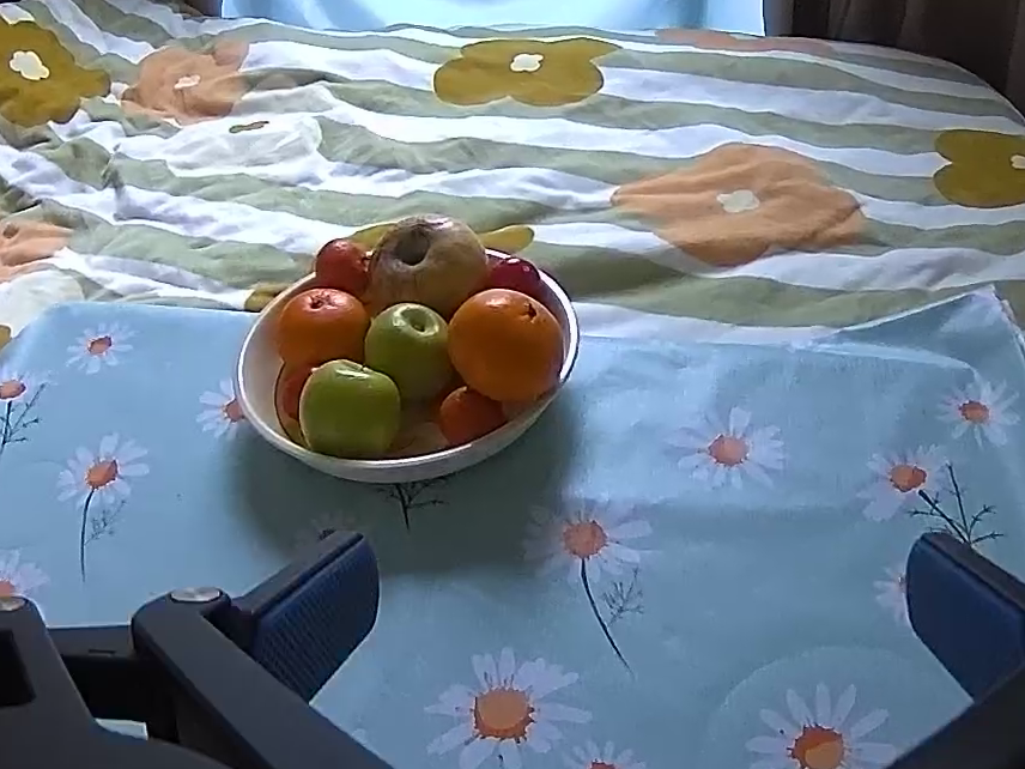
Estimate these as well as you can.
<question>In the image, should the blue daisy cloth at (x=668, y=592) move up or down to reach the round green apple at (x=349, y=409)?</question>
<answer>up</answer>
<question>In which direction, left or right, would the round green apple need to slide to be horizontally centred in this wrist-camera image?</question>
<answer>right</answer>
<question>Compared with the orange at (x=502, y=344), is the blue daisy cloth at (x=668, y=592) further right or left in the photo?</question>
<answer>right</answer>
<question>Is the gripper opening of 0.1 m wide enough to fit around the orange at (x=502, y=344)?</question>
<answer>yep</answer>
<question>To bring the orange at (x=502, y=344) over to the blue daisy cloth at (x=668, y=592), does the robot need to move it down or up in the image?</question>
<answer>down</answer>
